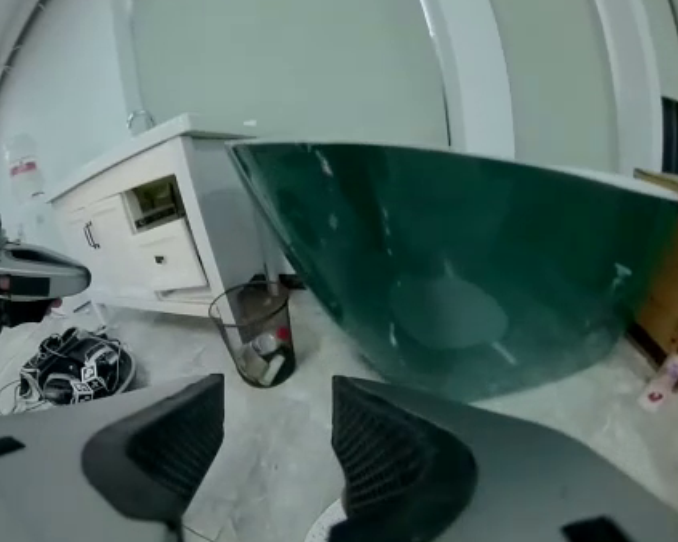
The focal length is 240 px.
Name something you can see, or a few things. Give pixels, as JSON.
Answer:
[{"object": "dark green bathtub", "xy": [473, 278]}]

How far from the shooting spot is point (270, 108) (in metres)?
0.956

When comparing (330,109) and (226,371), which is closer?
(226,371)

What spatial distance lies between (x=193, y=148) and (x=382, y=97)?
81.8 centimetres

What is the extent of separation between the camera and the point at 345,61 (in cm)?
85.4

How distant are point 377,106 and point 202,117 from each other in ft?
2.429

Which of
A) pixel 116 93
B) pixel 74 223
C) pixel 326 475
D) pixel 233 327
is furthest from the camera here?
pixel 116 93

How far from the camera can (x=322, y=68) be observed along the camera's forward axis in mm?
870

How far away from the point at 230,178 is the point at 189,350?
677mm

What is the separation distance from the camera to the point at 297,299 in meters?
1.121

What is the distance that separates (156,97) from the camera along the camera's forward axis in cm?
91.0

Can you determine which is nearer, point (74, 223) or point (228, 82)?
point (74, 223)

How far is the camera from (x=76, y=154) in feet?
3.096

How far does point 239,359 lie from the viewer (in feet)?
2.074

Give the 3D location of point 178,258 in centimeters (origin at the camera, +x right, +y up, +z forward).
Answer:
(-48.7, 3.3, 63.7)

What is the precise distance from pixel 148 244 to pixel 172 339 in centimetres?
46.4

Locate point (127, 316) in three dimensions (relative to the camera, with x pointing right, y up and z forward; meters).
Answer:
(-1.146, -0.278, 1.011)

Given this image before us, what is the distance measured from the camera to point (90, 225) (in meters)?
0.639
